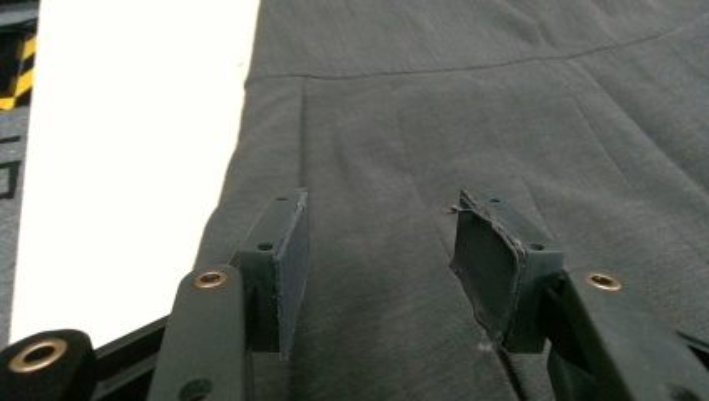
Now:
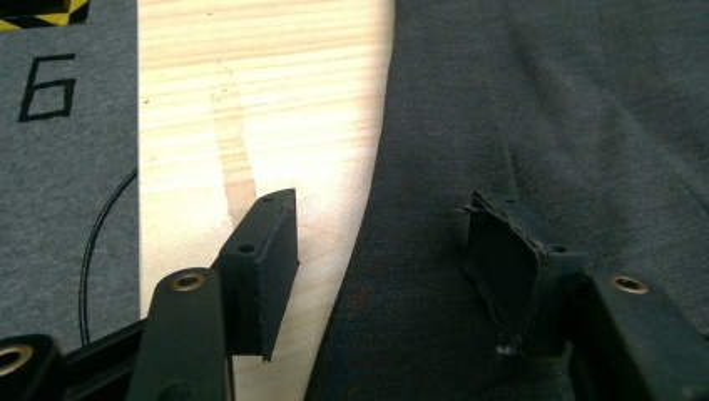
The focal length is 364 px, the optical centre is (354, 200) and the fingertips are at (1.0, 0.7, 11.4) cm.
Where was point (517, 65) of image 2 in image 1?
[335, 162]
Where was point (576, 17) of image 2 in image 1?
[379, 121]
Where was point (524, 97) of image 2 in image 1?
[337, 188]
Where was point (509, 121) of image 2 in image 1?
[324, 207]
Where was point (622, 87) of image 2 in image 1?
[421, 170]
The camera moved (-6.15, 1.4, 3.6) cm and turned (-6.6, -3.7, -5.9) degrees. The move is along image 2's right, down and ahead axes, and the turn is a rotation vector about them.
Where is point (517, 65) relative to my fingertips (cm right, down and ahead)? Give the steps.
In image 1: (335, 162)
Lens distortion: small
Corrected for the turn = (335, 162) rotated by (6.6, 3.7, 5.9) degrees = (365, 118)
Shift in x = 365 - 517 = -152 px
Pixels from centre = 365 - 354 = 11 px
Depth = (focal length × move right - pixels from centre × move ahead) / shift = (364 × (-6.15) - 11 × 3.6) / (-152) = (-2238.6 - 39.6) / (-152) = -2278.2 / (-152) = 15.0 cm
Right of the camera = (x - centre x) × depth / focal length = (517 - 354) × 15.0 / 364 = 6.7 cm
Down from the camera = (y - centre y) × depth / focal length = (65 - 200) × 15.0 / 364 = -5.6 cm
Offset = (right, down, depth) - fingertips = (6.7, -5.6, 15.0) - (1.0, 0.7, 11.4) = (5.7, -6.3, 3.6) cm
Between the fingers? no
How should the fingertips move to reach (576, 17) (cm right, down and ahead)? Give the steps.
In image 1: (379, 121)
Lens distortion: small
Corrected for the turn = (379, 121) rotated by (6.6, 3.7, 5.9) degrees = (414, 79)
Shift in x = 414 - 576 = -162 px
Pixels from centre = 414 - 354 = 60 px
Depth = (focal length × move right - pixels from centre × move ahead) / shift = (364 × (-6.15) - 60 × 3.6) / (-162) = (-2238.6 - 216) / (-162) = -2454.6 / (-162) = 15.2 cm
Right of the camera ≈ 9.3 cm
Down from the camera ≈ -7.8 cm
Offset = (right, down, depth) - fingertips = (9.3, -7.8, 15.2) - (1.0, 0.7, 11.4) = (8.3, -8.5, 3.8) cm
Between the fingers? no
